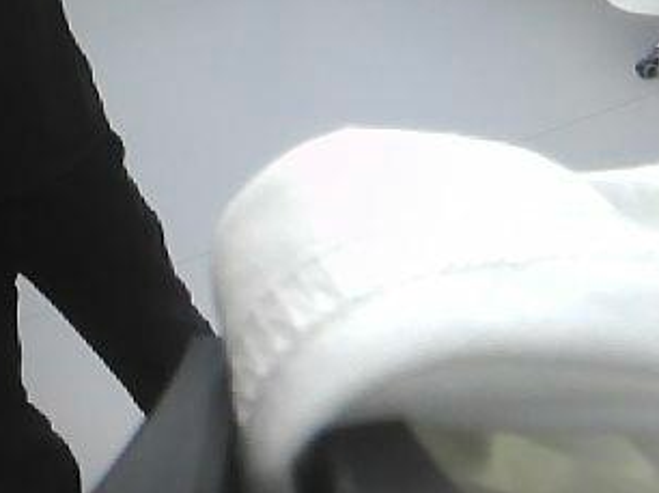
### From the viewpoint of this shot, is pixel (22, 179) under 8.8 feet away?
Yes

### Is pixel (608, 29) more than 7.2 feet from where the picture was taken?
Yes

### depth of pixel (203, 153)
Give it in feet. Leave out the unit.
10.5

